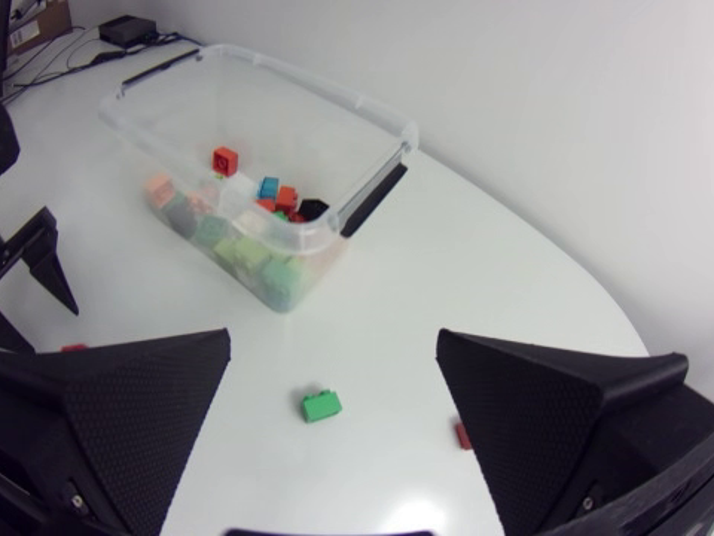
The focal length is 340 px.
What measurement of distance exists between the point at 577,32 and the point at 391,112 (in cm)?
31.9

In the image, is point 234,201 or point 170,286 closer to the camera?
point 234,201

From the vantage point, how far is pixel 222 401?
0.292 metres

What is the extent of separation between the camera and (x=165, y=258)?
1.175 feet

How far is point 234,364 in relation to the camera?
31.5 cm

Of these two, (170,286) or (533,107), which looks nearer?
(170,286)

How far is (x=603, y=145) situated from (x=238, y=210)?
50.3 centimetres

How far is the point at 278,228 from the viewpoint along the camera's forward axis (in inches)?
7.74

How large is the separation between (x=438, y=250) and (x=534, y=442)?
40.4cm

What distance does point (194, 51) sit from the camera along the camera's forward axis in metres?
0.304

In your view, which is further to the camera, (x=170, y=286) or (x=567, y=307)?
(x=567, y=307)

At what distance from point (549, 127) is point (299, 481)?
56.0 centimetres

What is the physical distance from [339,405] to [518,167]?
1.511ft

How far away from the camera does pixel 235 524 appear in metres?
0.228

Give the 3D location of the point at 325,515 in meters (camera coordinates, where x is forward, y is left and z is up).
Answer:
(0.253, 0.026, -0.231)

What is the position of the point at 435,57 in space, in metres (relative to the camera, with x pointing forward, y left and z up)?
(0.456, -0.130, 0.333)

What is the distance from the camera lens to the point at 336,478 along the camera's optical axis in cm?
27.6

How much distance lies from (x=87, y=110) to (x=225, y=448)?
687 millimetres

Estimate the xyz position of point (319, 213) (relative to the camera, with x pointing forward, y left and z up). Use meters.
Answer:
(0.368, 0.042, 0.060)

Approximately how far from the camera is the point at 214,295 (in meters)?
0.350

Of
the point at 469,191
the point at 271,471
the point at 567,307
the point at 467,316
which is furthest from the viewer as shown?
the point at 469,191

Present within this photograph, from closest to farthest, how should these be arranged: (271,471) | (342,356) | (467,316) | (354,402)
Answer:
(271,471) < (354,402) < (342,356) < (467,316)

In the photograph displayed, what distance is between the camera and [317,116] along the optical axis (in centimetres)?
33.4
